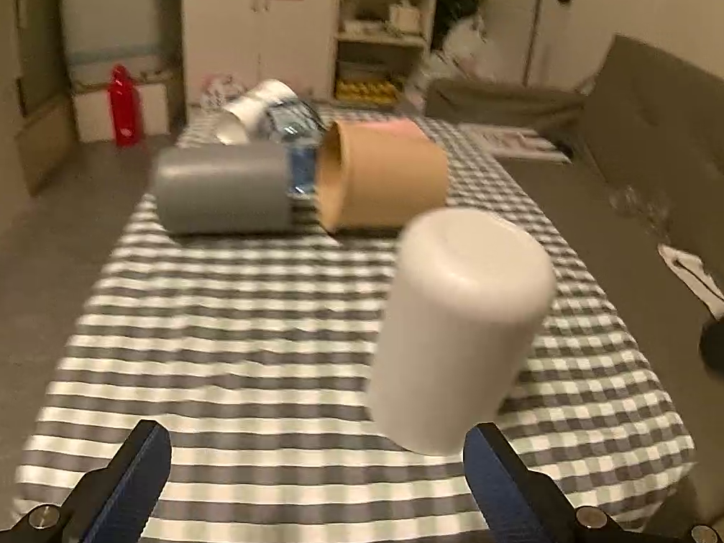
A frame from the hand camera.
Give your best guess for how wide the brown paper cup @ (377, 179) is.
About 7.5 centimeters.

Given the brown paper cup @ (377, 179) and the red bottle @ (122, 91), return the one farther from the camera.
The red bottle.

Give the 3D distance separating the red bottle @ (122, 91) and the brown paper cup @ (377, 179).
About 182.6 centimeters.

